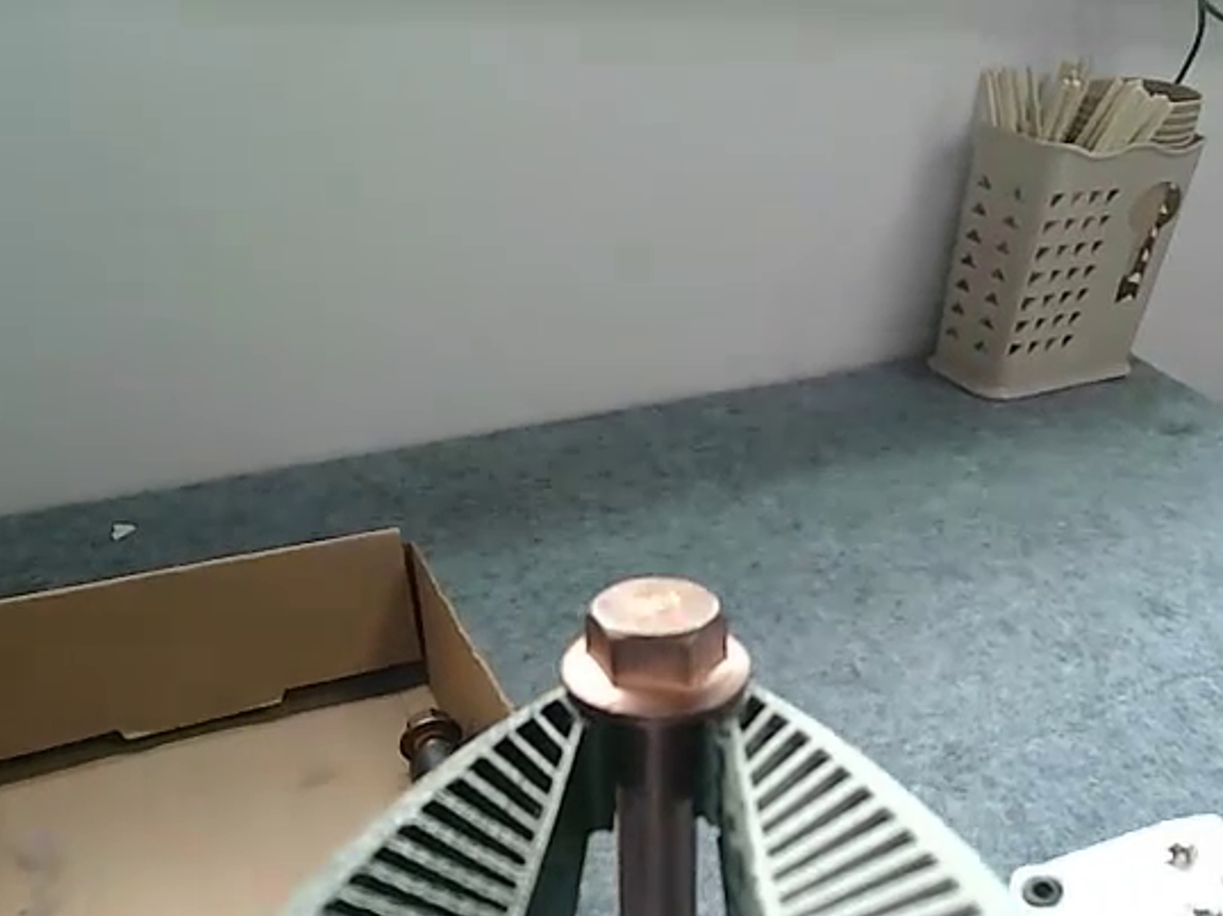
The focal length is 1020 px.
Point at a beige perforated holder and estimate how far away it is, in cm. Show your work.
Location: (1065, 230)
Endpoints: (1038, 392), (1086, 154)
Apparent size = √((1086 - 1038)² + (392 - 154)²) = 243 px
Real size ≈ 15.1 cm
Depth = focal length × real size / apparent size = 1020 × 15.1 / 243 = 63.4 cm
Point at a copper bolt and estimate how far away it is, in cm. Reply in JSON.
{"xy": [655, 667], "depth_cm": 11.4}
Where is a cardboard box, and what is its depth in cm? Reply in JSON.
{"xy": [180, 730], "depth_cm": 34.5}
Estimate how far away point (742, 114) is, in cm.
53.4
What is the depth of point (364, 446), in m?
0.517
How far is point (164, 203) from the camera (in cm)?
41.4
